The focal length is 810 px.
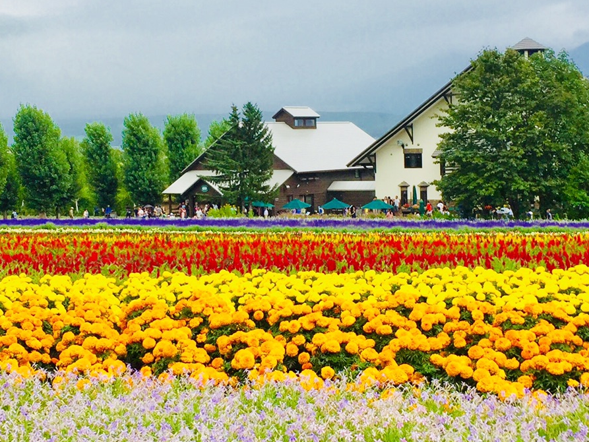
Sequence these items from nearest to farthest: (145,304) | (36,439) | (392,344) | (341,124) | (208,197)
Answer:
(36,439) < (392,344) < (145,304) < (208,197) < (341,124)

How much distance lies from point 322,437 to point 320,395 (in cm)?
101

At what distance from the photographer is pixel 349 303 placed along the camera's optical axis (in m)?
9.66

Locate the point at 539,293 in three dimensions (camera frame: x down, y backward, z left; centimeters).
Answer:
(88, -997, -295)

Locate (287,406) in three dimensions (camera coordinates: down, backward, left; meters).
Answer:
(1.50, -6.66, 0.06)

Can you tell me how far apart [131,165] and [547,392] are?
68.5 metres

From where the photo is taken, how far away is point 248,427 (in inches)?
224

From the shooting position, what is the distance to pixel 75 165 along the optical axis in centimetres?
7589

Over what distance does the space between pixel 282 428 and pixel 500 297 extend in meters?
4.78

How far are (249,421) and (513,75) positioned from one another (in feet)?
128

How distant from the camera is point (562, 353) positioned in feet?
28.0

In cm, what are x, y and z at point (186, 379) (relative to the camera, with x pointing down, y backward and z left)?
(154, -793, 105)

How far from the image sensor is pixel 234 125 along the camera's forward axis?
5319 centimetres

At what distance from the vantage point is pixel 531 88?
4148cm

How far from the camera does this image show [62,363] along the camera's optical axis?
9.87m

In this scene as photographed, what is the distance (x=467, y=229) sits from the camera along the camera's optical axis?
31.3 metres

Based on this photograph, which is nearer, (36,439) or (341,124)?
(36,439)

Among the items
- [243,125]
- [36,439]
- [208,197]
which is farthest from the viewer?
[208,197]

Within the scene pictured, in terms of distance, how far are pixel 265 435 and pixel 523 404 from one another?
236 cm

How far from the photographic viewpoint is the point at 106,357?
9912 millimetres

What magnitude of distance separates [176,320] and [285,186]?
52.0 meters

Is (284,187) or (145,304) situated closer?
(145,304)
